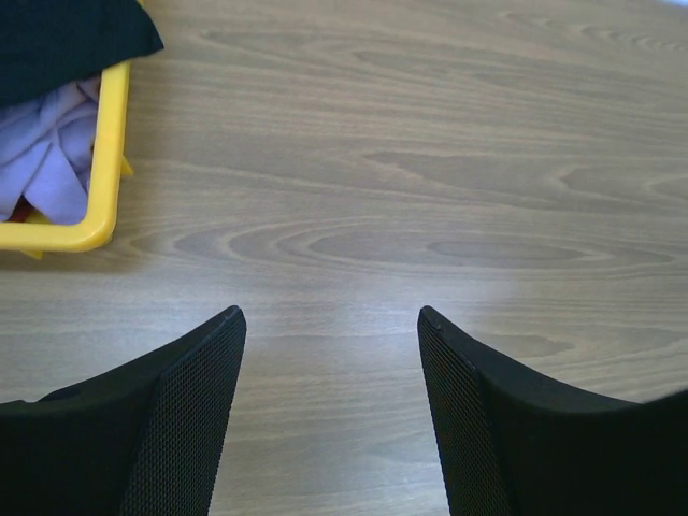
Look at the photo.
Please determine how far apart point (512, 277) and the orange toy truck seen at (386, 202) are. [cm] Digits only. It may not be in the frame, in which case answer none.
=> none
Of point (493, 211) and the black shirt seen at (65, 37), which is a longer way from the camera? It may not be in the frame, in which case answer none.
=> point (493, 211)
For this image, is the camera closer to point (471, 426) or not, when compared with point (353, 449)? Reply YES or NO.
=> YES.
I need to know if point (81, 409) is closer than 3 cm to the camera. Reply YES or NO.
=> NO.
